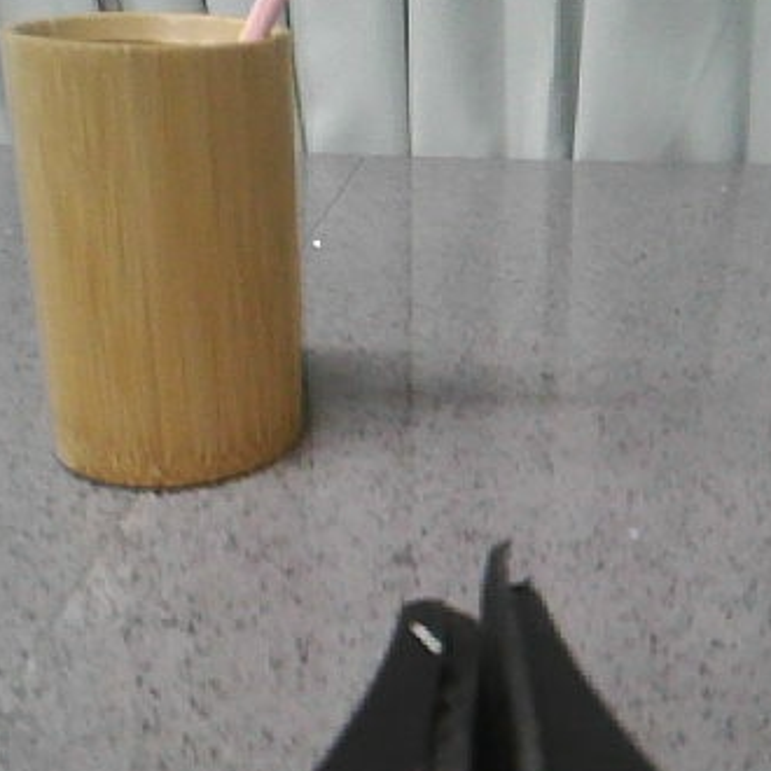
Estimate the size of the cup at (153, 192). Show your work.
Real size ≈ 15.3 cm
Opposite edges: (144, 14), (168, 488)
Size in pixels = √((168 - 144)² + (488 - 14)²) = 475 px
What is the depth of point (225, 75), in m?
0.313
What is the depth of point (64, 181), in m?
0.318
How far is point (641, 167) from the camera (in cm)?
74.8
